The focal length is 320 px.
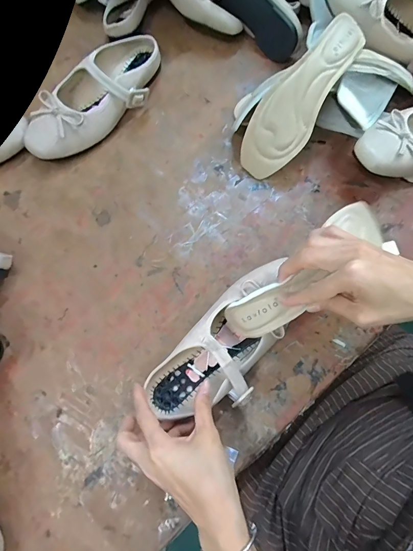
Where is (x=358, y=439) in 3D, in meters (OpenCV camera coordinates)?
(0.172, 0.187, 0.359)

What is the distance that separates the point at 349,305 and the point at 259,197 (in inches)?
8.37

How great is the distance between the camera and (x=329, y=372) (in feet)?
1.275

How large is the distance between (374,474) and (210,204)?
36.5cm

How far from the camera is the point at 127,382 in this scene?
0.392m

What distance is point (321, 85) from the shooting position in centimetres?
39.1

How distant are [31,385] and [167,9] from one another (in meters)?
0.604

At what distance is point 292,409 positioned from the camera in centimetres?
37.9

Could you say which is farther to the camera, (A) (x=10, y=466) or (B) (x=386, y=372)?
(B) (x=386, y=372)

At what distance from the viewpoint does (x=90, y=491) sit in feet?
1.179

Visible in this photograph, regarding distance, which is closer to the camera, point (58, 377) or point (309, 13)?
point (58, 377)

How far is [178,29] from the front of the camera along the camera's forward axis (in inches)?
20.37

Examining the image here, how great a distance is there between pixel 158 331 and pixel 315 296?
20.1 centimetres

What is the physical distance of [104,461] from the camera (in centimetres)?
36.9

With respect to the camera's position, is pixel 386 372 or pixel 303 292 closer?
pixel 303 292

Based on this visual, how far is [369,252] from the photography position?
27.9 centimetres

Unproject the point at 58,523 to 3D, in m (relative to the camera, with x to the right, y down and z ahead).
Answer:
(-0.164, 0.276, 0.351)

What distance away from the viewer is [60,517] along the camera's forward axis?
35.1cm

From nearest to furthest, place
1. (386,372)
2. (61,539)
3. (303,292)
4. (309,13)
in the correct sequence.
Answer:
1. (303,292)
2. (61,539)
3. (386,372)
4. (309,13)

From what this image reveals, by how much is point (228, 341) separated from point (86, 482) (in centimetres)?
22.9

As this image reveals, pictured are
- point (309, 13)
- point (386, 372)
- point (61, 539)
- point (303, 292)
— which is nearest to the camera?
point (303, 292)

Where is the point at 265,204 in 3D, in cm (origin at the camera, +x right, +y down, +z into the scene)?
(8.2, -9.9, 44.3)

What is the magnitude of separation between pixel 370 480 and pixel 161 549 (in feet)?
0.777
